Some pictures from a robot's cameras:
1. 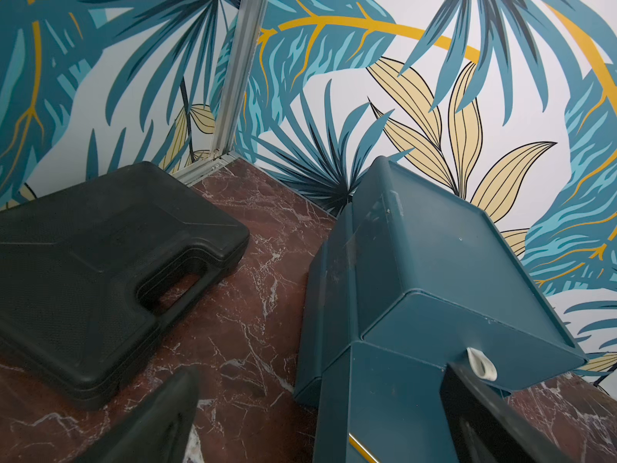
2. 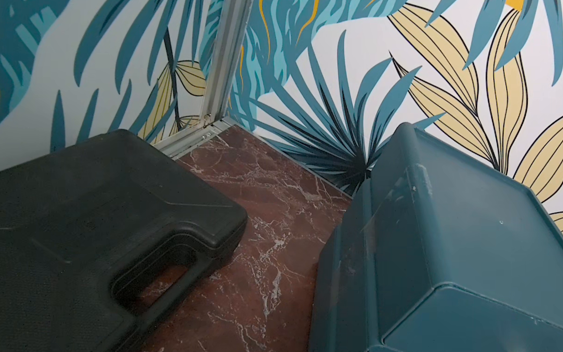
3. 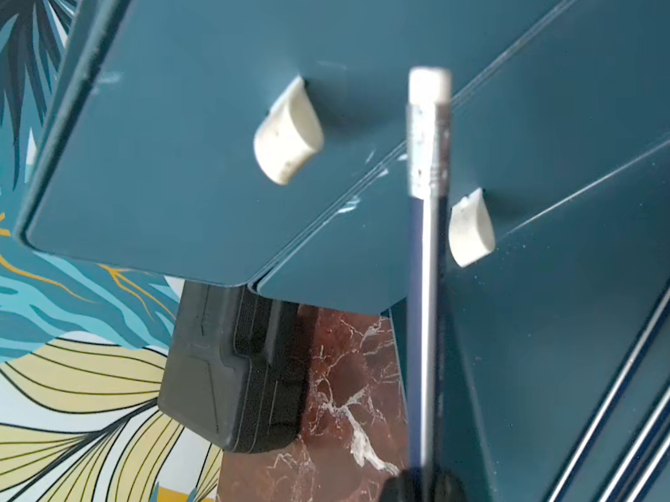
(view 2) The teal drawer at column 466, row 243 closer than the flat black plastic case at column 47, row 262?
Yes
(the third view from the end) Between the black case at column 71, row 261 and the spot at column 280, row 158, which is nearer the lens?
black case at column 71, row 261
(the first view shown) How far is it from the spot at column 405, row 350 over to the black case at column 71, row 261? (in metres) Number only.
0.315
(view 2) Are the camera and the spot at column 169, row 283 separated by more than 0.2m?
Yes
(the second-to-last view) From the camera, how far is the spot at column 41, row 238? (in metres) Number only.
0.282
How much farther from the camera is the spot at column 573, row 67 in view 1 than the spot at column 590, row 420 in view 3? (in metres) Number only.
0.192
